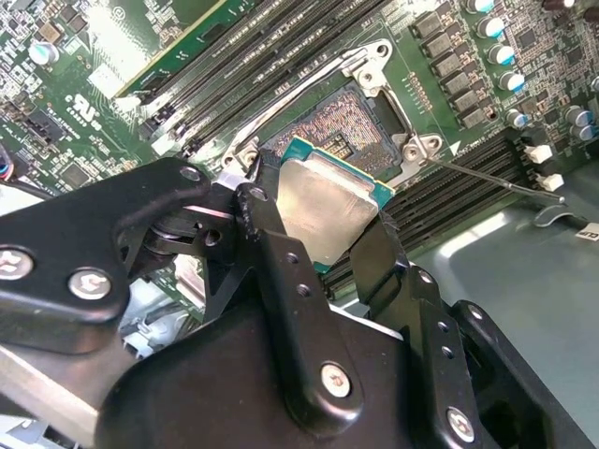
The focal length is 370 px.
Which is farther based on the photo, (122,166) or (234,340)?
(122,166)

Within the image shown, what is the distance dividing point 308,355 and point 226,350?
1.5 cm

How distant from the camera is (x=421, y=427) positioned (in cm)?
6.6

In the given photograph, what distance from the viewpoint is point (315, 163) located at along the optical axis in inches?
5.37

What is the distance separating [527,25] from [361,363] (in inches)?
7.03

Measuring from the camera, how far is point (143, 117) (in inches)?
7.36

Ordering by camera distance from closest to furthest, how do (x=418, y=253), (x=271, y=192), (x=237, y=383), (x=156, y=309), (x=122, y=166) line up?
1. (x=237, y=383)
2. (x=271, y=192)
3. (x=122, y=166)
4. (x=418, y=253)
5. (x=156, y=309)

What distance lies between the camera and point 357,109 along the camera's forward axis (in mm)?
185

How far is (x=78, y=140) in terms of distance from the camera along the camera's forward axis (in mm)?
193

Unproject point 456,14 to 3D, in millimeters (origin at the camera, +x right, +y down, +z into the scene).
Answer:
(72, -95, 167)

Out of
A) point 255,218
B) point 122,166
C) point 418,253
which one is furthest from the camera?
point 418,253

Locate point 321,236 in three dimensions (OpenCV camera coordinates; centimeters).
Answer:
(1.0, 0.5, 15.2)

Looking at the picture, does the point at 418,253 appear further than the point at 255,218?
Yes

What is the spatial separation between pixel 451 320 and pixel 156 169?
88mm

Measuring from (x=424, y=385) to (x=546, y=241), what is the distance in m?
0.163

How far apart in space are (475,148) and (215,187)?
151mm

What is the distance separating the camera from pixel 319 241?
6.04 inches

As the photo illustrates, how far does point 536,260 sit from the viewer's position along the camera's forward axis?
19.0cm

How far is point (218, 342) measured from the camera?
2.59 inches

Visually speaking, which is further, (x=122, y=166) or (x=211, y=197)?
(x=122, y=166)

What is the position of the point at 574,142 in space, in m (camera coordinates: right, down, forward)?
(0.150, -0.044, 0.199)

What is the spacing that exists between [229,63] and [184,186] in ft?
0.326

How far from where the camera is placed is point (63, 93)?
0.592 ft
